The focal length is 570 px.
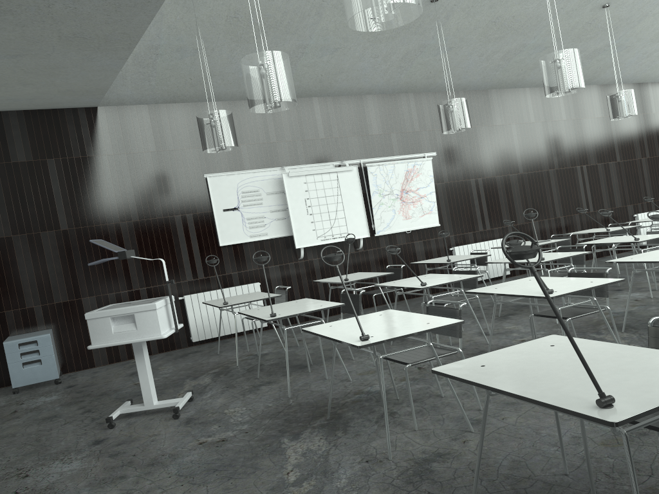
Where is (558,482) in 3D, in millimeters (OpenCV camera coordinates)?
(1055, 1085, 2633)

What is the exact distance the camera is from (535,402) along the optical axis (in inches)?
72.9

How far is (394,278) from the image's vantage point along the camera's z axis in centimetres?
742

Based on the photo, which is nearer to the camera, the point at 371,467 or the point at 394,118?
the point at 371,467

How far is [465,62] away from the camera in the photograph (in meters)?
8.73

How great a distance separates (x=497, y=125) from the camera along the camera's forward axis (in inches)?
389

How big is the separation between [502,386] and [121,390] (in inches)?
184

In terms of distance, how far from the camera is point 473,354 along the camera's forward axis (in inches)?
200

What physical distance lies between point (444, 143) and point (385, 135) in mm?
1104

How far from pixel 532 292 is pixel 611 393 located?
218cm

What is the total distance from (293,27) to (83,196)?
131 inches

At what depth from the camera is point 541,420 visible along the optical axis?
3.37 meters

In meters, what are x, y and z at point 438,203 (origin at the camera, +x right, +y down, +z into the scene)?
(1.78, -0.71, 9.29)

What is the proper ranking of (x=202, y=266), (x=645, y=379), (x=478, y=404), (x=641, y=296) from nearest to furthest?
1. (x=645, y=379)
2. (x=478, y=404)
3. (x=641, y=296)
4. (x=202, y=266)

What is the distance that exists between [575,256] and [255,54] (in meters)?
4.31

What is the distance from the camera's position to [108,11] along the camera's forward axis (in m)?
2.88

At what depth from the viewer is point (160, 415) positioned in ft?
15.2

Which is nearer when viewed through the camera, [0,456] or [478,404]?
[478,404]

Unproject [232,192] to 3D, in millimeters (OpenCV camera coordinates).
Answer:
(-1336, -759, 7874)

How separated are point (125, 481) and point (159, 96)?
5.34 m

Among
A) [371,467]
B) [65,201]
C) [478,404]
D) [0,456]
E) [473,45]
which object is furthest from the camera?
[473,45]

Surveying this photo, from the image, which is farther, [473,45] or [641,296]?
[473,45]

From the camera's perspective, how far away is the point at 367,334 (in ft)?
11.0
